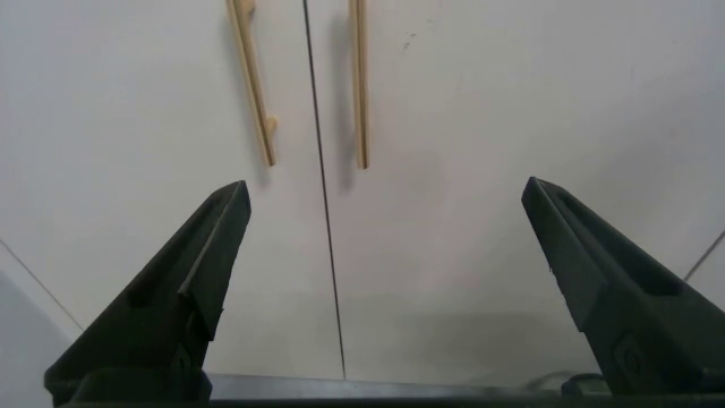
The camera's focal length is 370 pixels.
**Find which of the spot at pixel column 320, row 232 and the brass bar handle seen at column 359, row 84 lies farther from the camera.**
the spot at pixel column 320, row 232

**Range to the spot at pixel column 704, row 127?**
0.300 m

**Looking at this photo, what's the depth of the spot at pixel column 390, row 146?**
0.320 m

**Please tell me whether the spot at pixel column 233, row 96 or the spot at pixel column 465, row 275 is farther from the camera.**
the spot at pixel column 465, row 275

**Where along the depth axis is the spot at pixel column 519, row 42, counting from the camera?**
0.258 m

**How far does the spot at pixel column 578, row 48 lie from the point of view of this shot?**
0.260 m

**distance the brass bar handle seen at column 359, row 84 and the spot at pixel column 578, row 48**
0.157 m

